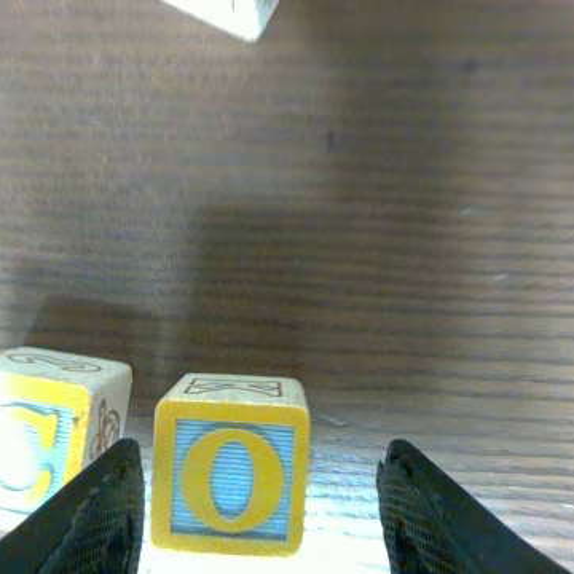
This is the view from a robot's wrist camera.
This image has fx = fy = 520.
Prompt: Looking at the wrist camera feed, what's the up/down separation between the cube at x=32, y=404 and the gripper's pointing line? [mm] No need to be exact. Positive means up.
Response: +9

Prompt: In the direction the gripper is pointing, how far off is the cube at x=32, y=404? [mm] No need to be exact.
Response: 8

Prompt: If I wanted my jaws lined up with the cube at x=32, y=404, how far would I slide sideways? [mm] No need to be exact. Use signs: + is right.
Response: -42

